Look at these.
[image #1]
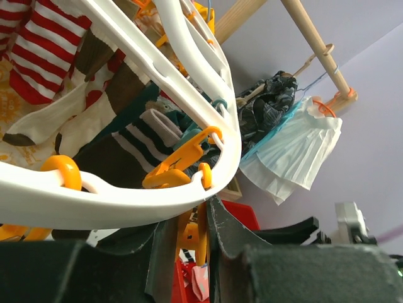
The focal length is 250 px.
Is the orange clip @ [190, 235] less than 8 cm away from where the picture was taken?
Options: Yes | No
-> No
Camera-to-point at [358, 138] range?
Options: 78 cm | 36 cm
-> 78 cm
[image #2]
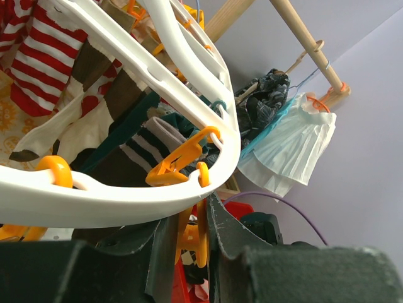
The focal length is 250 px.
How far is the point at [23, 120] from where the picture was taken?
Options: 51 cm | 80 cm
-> 51 cm
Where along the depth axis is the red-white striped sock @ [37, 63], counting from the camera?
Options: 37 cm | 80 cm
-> 37 cm
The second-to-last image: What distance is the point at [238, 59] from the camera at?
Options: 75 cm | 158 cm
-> 75 cm
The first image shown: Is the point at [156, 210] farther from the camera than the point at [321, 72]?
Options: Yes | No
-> No
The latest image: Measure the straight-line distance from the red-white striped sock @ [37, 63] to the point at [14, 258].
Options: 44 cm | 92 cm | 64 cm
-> 44 cm
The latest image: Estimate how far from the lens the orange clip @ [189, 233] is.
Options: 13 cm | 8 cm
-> 13 cm
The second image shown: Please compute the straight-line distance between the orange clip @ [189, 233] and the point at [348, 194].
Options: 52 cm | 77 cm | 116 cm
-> 77 cm
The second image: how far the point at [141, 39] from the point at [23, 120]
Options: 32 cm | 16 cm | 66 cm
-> 32 cm
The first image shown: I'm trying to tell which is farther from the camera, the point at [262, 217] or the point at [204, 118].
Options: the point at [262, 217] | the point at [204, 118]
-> the point at [262, 217]
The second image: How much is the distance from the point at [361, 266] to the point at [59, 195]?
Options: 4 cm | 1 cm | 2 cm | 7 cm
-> 7 cm
